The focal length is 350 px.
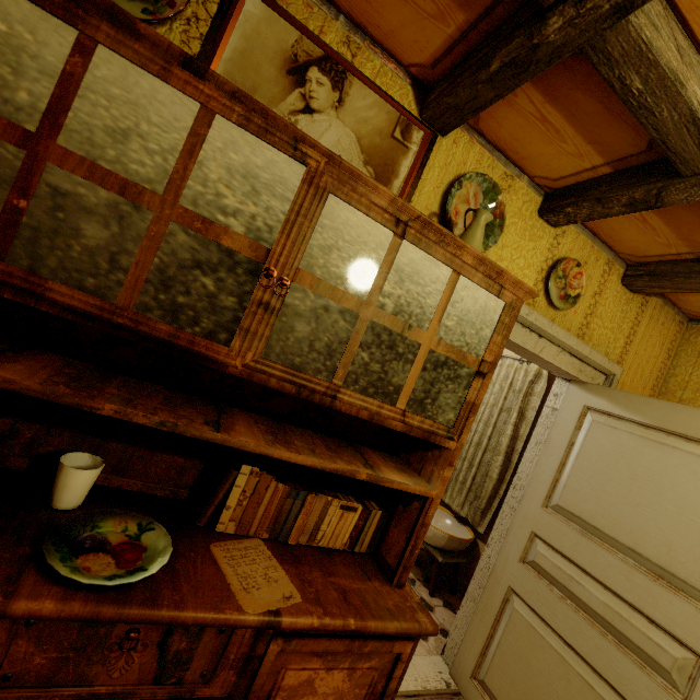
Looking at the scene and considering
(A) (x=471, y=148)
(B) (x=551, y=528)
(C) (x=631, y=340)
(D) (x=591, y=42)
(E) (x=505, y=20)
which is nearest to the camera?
(D) (x=591, y=42)

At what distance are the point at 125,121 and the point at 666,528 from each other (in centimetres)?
257

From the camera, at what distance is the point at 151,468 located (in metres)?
1.27

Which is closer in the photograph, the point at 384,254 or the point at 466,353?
the point at 384,254

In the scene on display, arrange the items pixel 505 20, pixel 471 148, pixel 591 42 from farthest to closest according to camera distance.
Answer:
pixel 471 148
pixel 505 20
pixel 591 42

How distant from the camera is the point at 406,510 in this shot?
1433 millimetres

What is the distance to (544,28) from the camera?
40.2 inches

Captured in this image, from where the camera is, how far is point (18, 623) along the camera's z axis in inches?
30.4

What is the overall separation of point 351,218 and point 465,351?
2.06 ft

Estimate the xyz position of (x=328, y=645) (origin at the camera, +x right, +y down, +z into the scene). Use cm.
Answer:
(-6, 90, 106)

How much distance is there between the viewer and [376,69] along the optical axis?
1.46m

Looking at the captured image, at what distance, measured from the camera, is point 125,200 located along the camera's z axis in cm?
81

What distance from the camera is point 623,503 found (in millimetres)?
1825

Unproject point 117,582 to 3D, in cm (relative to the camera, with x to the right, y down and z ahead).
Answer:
(-55, 55, 83)

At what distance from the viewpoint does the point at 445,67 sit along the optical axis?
142cm

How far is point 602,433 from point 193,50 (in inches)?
104

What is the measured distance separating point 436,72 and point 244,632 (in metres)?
2.10

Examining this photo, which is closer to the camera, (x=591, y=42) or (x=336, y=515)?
(x=591, y=42)

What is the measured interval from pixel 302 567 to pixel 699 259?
253 centimetres

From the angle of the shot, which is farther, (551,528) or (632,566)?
(551,528)

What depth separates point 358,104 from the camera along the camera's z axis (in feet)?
4.75

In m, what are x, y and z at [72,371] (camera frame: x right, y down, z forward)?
(-0.79, 0.06, 1.00)

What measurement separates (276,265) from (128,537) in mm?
891
